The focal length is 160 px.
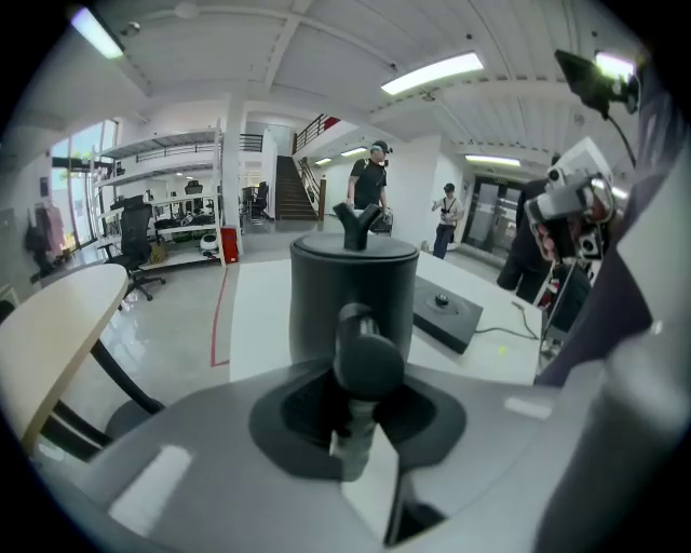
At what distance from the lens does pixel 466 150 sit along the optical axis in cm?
273.1

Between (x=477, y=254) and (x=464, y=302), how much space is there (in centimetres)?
596.0

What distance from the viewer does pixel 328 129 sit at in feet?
11.977

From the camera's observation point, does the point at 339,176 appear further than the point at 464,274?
Yes

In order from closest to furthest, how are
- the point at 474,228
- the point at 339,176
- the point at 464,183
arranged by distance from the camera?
the point at 464,183
the point at 474,228
the point at 339,176

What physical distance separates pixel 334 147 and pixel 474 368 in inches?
235.48

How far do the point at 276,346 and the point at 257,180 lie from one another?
8.547 m

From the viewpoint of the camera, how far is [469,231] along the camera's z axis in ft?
15.424

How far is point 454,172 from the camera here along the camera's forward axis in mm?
3248

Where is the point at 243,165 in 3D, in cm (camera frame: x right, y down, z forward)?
(-469.1, -490.9, 562.3)

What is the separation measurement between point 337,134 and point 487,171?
433.0 centimetres

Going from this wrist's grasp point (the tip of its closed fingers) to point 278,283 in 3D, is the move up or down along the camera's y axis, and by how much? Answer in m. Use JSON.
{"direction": "up", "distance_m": 0.037}

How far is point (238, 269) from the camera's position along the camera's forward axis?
2.005 m

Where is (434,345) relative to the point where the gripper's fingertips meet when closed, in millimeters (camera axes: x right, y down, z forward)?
(135, 62, 136)

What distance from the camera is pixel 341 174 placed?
542.1 cm

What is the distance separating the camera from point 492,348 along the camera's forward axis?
0.237 metres

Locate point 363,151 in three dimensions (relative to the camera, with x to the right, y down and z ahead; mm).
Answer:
(426, -3938, 4384)

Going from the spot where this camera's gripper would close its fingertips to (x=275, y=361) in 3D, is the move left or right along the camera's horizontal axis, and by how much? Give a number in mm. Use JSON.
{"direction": "left", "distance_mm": 108}

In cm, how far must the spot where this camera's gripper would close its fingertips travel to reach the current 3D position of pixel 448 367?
19.1

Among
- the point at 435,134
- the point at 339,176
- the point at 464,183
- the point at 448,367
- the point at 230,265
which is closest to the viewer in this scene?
the point at 448,367

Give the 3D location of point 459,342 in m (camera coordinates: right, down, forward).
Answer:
(0.176, 0.106, 0.222)

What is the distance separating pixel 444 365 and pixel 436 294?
0.575 feet

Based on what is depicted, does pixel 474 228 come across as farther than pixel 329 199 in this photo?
No

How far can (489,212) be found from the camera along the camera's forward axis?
13.118ft

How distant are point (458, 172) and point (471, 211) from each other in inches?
69.21

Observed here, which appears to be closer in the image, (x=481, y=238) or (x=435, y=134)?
(x=435, y=134)

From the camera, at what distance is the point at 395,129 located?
2832mm
